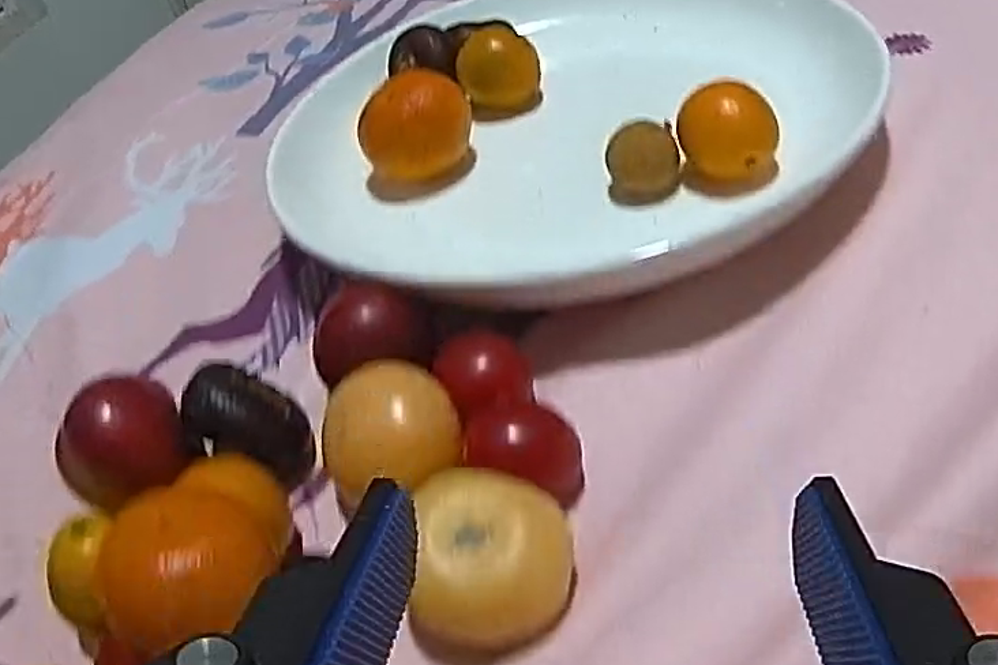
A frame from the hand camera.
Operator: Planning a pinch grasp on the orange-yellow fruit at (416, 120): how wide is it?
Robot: I'd say 1.8in.
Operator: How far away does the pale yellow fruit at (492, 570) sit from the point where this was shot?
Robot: Around 7.0in.
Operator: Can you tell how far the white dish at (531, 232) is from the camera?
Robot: About 12.0in.
